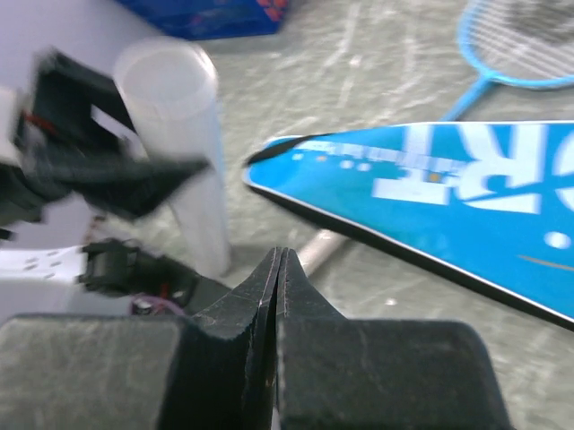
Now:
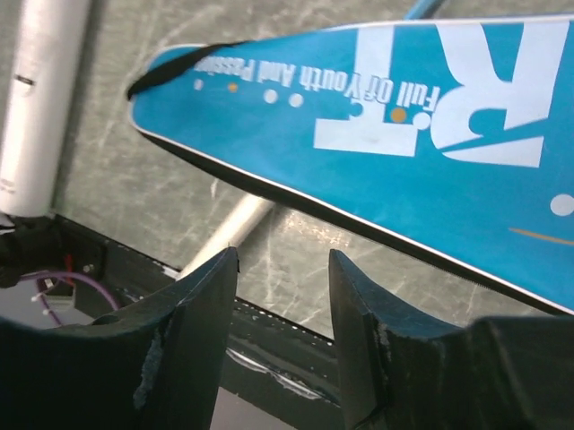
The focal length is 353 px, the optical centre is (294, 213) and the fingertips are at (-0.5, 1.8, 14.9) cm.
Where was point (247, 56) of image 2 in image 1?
[331, 140]
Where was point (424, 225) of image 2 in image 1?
[454, 251]
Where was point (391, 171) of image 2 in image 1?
[429, 214]
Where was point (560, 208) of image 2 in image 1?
[552, 241]
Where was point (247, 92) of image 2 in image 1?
[330, 161]
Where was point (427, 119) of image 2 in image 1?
[454, 180]
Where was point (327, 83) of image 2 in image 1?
[386, 157]
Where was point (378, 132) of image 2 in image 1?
[420, 187]
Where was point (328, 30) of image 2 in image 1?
[387, 126]
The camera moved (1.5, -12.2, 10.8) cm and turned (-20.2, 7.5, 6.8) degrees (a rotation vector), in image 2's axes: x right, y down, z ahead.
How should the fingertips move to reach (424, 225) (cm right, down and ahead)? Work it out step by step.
Same point in image 1: (454, 251)
Lens distortion: small
Corrected for the turn = (454, 251) rotated by (20.2, -7.5, -6.8) degrees = (401, 109)
Shift in y = 109 - 225 = -116 px
Pixels from centre = 109 - 213 = -104 px
Depth = (focal length * move down - pixels from centre * move ahead) / shift = (353 * (-12.2) - (-104) * 10.8) / (-116) = (-4306.6 - (-1123.2)) / (-116) = -3183.4 / (-116) = 27.4 cm
Right of the camera = (x - centre x) * depth / focal length = (424 - 294) * 27.4 / 353 = 10.1 cm
Down from the camera = (y - centre y) * depth / focal length = (225 - 213) * 27.4 / 353 = 0.9 cm
Offset = (right, down, depth) - fingertips = (10.1, 0.9, 27.4) - (-0.5, 1.8, 14.9) = (10.6, -0.9, 12.5) cm
Would the fingertips close on that exact spot? no
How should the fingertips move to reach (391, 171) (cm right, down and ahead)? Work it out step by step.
Same point in image 1: (429, 214)
Lens distortion: small
Corrected for the turn = (429, 214) rotated by (20.2, -7.5, -6.8) degrees = (377, 73)
Shift in y = 73 - 171 = -98 px
Pixels from centre = 73 - 213 = -140 px
Depth = (focal length * move down - pixels from centre * move ahead) / shift = (353 * (-12.2) - (-140) * 10.8) / (-98) = (-4306.6 - (-1512)) / (-98) = -2794.6 / (-98) = 28.5 cm
Right of the camera = (x - centre x) * depth / focal length = (391 - 294) * 28.5 / 353 = 7.8 cm
Down from the camera = (y - centre y) * depth / focal length = (171 - 213) * 28.5 / 353 = -3.4 cm
Offset = (right, down, depth) - fingertips = (7.8, -3.4, 28.5) - (-0.5, 1.8, 14.9) = (8.3, -5.2, 13.6) cm
Would the fingertips close on that exact spot? no
